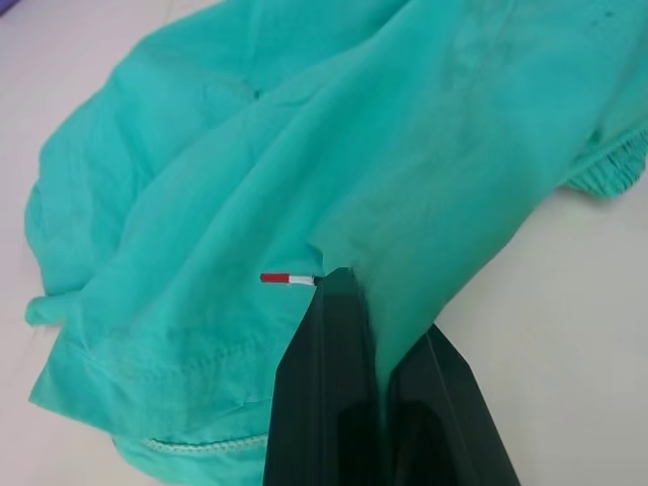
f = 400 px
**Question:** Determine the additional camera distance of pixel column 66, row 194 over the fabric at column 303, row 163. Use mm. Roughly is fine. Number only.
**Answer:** 73

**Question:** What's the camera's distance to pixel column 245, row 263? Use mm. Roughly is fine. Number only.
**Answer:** 130

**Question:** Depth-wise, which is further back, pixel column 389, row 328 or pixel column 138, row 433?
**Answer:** pixel column 138, row 433

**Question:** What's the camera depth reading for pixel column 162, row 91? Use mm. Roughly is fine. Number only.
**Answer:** 196

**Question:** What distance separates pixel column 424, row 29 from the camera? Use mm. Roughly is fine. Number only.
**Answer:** 139

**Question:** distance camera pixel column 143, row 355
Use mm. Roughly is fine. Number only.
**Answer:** 131

